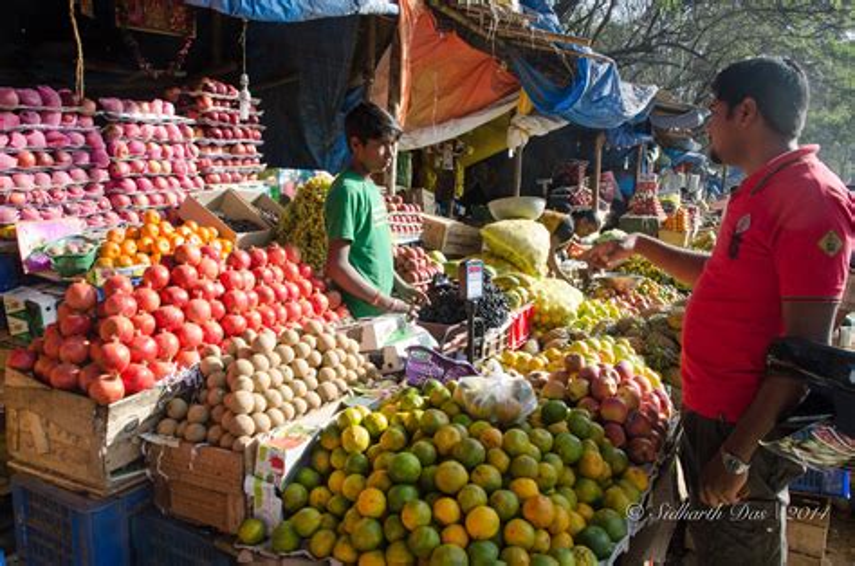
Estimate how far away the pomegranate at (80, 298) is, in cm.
269.7
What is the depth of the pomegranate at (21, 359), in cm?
267.2
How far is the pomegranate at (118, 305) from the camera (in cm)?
263.5
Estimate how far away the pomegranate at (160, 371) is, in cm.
264.1
